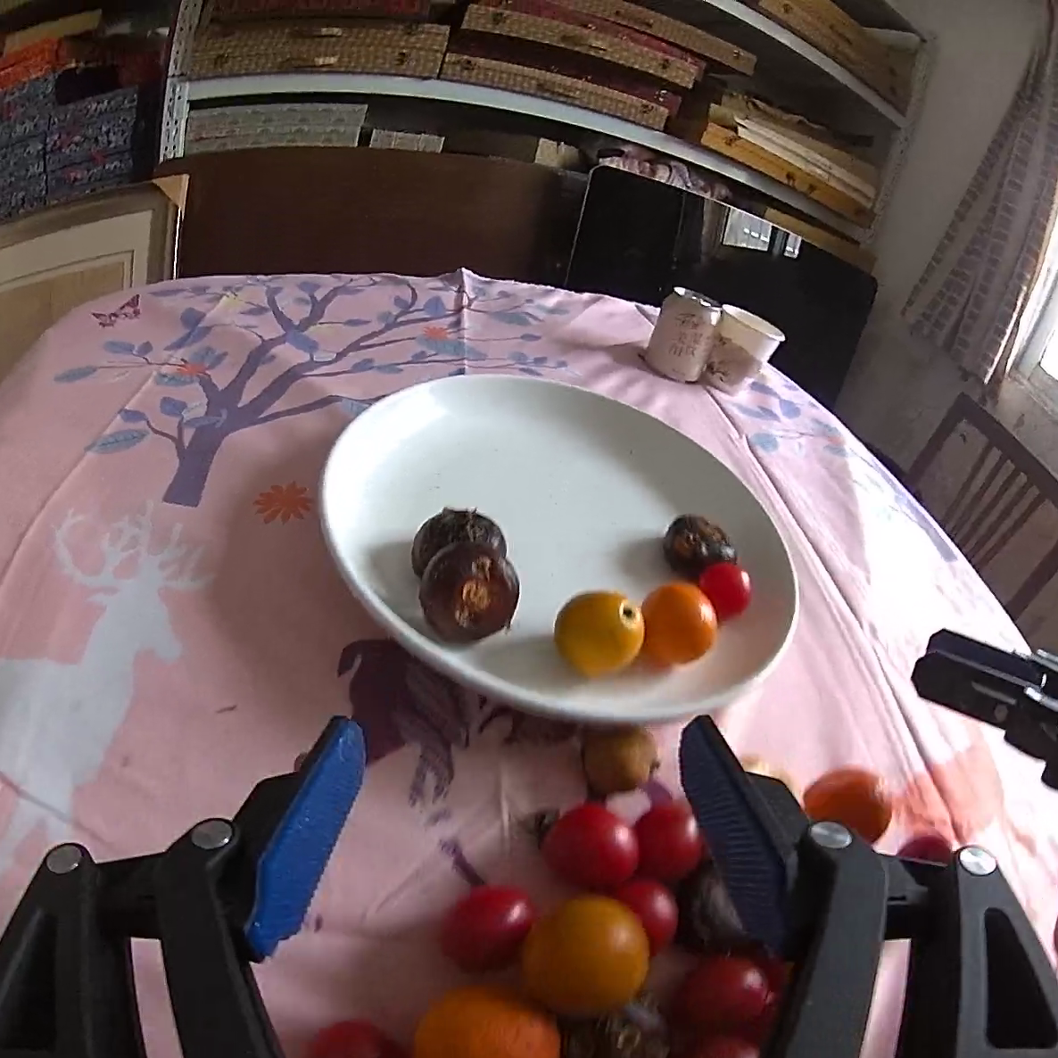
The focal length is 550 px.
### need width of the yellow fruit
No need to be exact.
4 centimeters

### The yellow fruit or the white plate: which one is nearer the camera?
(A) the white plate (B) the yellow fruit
B

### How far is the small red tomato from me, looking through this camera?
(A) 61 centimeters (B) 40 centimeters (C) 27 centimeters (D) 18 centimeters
C

